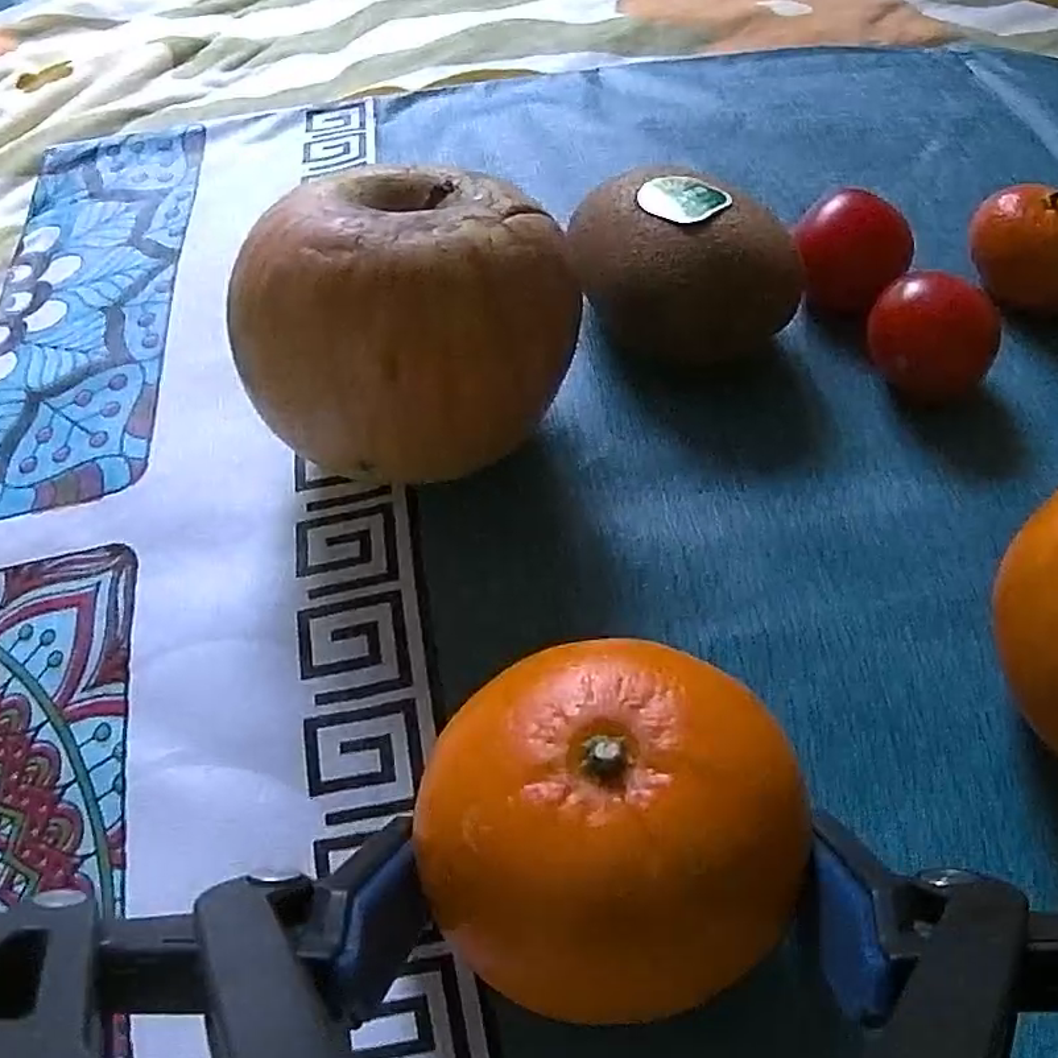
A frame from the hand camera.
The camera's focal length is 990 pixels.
<question>Which side of the frame should the arm head for if it wants to avoid the kiwi: left or right?
1: right 2: left</question>
<answer>2</answer>
<question>With a depth crop keeping only points closer than some threshold, which of the orange at (611, 827) or the kiwi could be kept while the other is removed?
1: the kiwi 2: the orange</question>
<answer>2</answer>
<question>If two balls were rolled at equal speed straight from the camera, one to the kiwi and one to the orange at (611, 827), which object would be hit first, the orange at (611, 827) or the kiwi?
1: the orange 2: the kiwi</question>
<answer>1</answer>
<question>After a pan to centre the blue cloth at (772, 517) that stops halfway, on which side of centre does the blue cloth at (772, 517) remain, right or left?
1: left 2: right</question>
<answer>2</answer>
